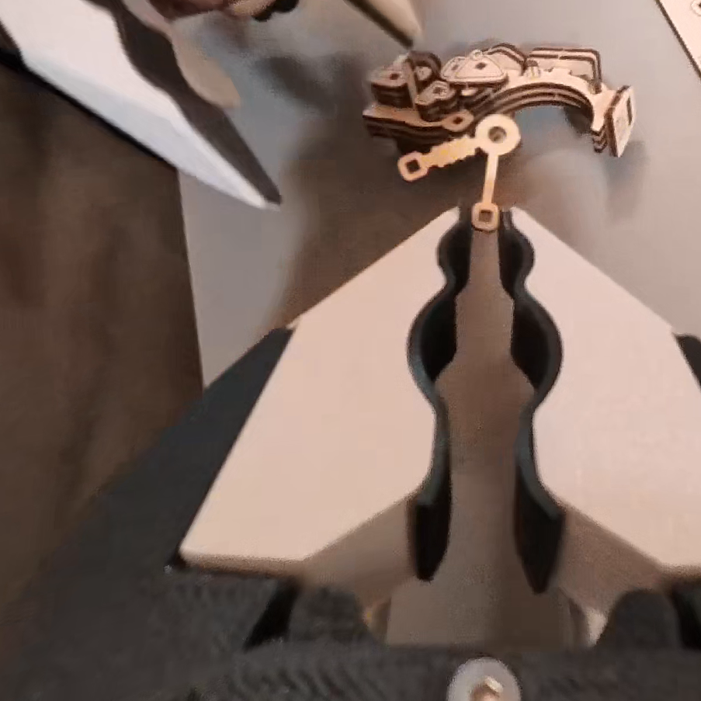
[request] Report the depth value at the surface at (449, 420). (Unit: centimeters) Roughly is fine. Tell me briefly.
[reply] 19 cm from the camera.
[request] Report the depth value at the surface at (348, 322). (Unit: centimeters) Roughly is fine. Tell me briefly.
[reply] 10 cm from the camera.
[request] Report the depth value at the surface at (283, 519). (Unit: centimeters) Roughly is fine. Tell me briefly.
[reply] 7 cm from the camera.
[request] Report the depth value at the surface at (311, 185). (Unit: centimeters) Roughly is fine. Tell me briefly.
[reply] 25 cm from the camera.
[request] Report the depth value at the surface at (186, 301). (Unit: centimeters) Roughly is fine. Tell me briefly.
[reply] 28 cm from the camera.
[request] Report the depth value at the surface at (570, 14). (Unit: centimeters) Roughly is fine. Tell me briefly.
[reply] 19 cm from the camera.
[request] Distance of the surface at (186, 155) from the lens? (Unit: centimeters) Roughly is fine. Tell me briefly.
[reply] It's about 14 cm away.
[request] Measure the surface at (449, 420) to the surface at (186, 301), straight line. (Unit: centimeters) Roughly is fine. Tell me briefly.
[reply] I get 14 cm.
